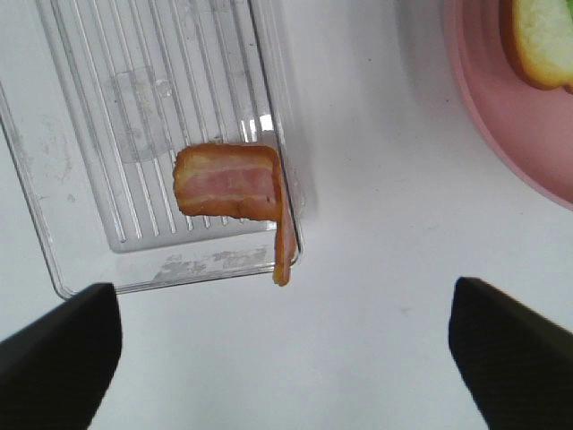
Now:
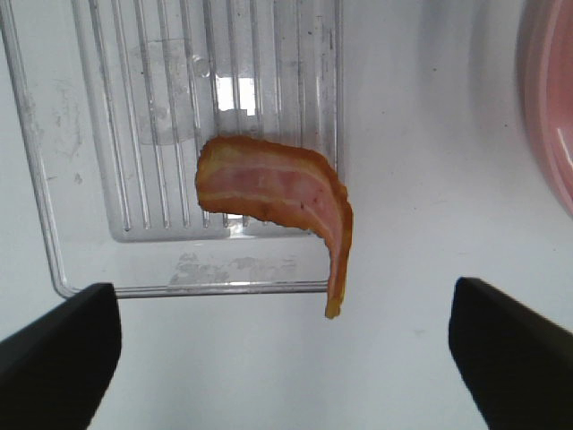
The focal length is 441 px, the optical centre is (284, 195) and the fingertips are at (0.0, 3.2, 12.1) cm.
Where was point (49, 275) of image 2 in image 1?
[51, 282]
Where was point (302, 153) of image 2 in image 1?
[257, 150]
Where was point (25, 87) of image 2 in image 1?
[11, 122]
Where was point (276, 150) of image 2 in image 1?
[237, 151]
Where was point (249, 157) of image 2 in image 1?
[216, 161]
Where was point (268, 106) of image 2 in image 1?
[226, 114]
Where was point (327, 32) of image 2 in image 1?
[266, 42]
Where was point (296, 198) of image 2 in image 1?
[262, 192]
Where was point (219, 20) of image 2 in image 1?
[172, 46]
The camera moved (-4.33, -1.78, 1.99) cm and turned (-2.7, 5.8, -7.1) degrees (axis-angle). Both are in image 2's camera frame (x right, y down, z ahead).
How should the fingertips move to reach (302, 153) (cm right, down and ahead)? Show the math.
In image 1: (257, 150)
Lens distortion: small
Corrected for the turn = (257, 150) rotated by (2.7, -5.8, 7.1) degrees = (219, 122)
Disparity in x = 219 - 302 = -83 px
Pixels from centre = 219 - 284 = -65 px
Depth = (focal length × move right - pixels from centre × move ahead) / disparity = (441 × (-4.33) - (-65) × 1.99) / (-83) = (-1909.53 - (-129.35)) / (-83) = -1780.18 / (-83) = 21.4 cm
Right of the camera = (x - centre x) × depth / focal length = (302 - 284) × 21.4 / 441 = 0.9 cm
Down from the camera = (y - centre y) × depth / focal length = (153 - 195) × 21.4 / 441 = -2.0 cm
Offset = (right, down, depth) - fingertips = (0.9, -2.0, 21.4) - (0.0, 3.2, 12.1) = (0.9, -5.2, 9.3) cm
Would the fingertips close on that exact spot? no
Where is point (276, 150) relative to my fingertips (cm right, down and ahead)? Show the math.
In image 1: (237, 151)
Lens distortion: small
Corrected for the turn = (237, 151) rotated by (2.7, -5.8, 7.1) degrees = (198, 121)
Disparity in x = 198 - 276 = -78 px
Pixels from centre = 198 - 284 = -86 px
Depth = (focal length × move right - pixels from centre × move ahead) / disparity = (441 × (-4.33) - (-86) × 1.99) / (-78) = (-1909.53 - (-171.14)) / (-78) = -1738.39 / (-78) = 22.3 cm
Right of the camera = (x - centre x) × depth / focal length = (276 - 284) × 22.3 / 441 = -0.4 cm
Down from the camera = (y - centre y) × depth / focal length = (150 - 195) × 22.3 / 441 = -2.3 cm
Offset = (right, down, depth) - fingertips = (-0.4, -2.3, 22.3) - (0.0, 3.2, 12.1) = (-0.4, -5.5, 10.2) cm
Would the fingertips close on that exact spot? no
